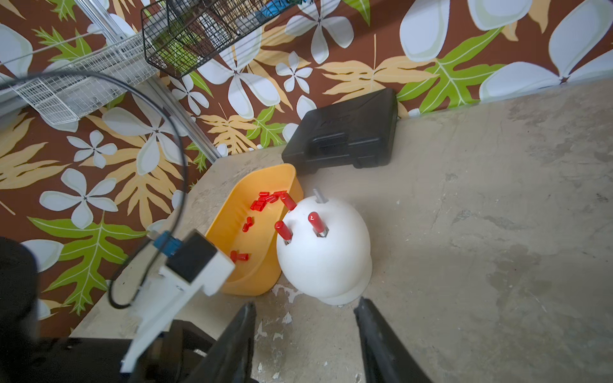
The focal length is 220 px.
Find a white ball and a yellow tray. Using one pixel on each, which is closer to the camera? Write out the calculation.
White ball: pixel (326, 266), depth: about 21.8 cm
Yellow tray: pixel (254, 277), depth: about 29.4 cm
Comparison: 21.8 < 29.4
Closer: white ball
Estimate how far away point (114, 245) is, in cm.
62.3
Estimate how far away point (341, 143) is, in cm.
44.4
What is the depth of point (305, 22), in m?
0.458
